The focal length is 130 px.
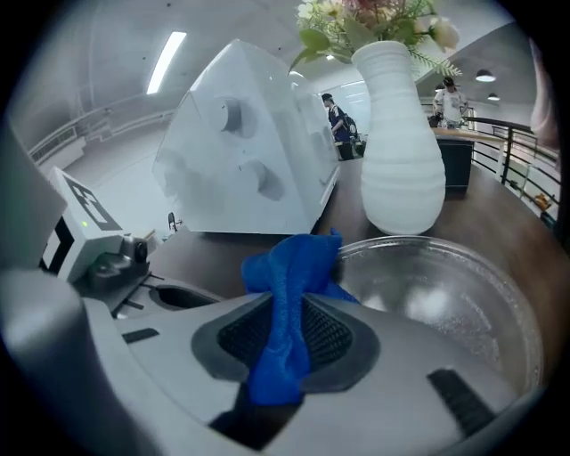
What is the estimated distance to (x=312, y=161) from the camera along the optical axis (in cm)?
17.7

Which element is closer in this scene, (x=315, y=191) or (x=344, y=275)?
(x=344, y=275)

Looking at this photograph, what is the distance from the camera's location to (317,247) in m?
0.122

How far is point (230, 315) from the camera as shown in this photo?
6.5 cm

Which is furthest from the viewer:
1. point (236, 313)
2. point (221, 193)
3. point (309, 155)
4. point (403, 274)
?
point (221, 193)

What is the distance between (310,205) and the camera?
0.564 ft

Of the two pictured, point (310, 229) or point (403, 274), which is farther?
point (310, 229)

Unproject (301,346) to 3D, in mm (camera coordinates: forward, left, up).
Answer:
(92, -12, -103)

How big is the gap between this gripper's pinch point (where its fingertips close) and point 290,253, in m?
0.033

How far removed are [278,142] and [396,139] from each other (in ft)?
0.363

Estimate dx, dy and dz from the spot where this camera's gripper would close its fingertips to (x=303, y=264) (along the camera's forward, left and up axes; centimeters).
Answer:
(0.7, -2.1, 2.1)

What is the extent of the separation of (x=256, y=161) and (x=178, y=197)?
31.3 centimetres

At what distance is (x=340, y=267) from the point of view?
0.434 feet

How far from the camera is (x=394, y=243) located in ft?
0.415

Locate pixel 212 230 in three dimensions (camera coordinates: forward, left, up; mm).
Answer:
(312, 188, -8)

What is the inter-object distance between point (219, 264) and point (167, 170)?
0.268 m

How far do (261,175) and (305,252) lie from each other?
0.091m

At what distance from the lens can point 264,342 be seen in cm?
8.9

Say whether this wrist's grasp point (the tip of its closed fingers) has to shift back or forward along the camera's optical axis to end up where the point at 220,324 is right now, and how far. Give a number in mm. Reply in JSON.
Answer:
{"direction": "back", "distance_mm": 51}

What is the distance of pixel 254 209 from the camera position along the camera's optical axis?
0.193 metres

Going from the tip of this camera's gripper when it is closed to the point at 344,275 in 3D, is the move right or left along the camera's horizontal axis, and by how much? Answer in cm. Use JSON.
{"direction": "right", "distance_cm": 6.4}

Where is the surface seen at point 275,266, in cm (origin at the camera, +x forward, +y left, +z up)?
(11.3, 1.0, -3.5)

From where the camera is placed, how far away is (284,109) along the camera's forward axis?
12.0cm

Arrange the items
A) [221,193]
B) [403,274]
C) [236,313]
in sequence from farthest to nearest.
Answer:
[221,193] > [403,274] > [236,313]

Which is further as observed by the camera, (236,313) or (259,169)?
(259,169)

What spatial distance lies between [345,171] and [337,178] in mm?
67

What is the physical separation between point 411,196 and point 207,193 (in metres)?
0.297
